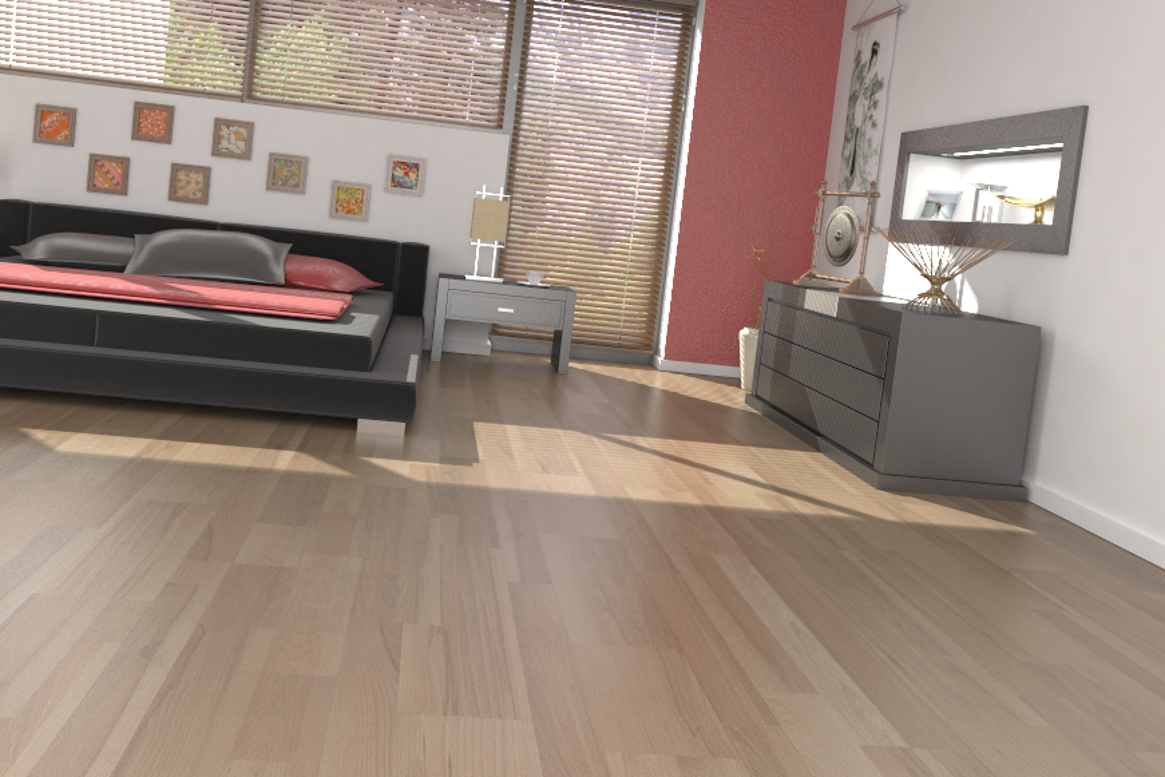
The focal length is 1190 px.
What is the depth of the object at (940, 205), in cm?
539.2
